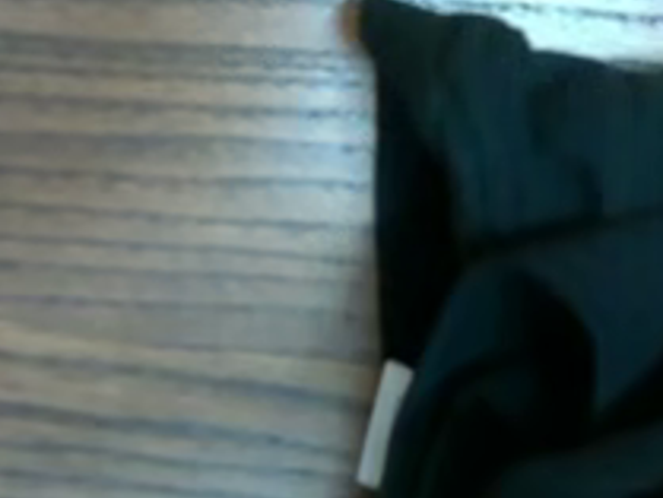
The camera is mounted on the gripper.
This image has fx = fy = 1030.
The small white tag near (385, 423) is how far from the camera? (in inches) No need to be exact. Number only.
8
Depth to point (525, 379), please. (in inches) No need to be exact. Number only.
8
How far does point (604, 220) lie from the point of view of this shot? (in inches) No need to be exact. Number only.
8
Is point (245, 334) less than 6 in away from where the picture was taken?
no
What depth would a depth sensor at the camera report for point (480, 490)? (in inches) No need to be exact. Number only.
8
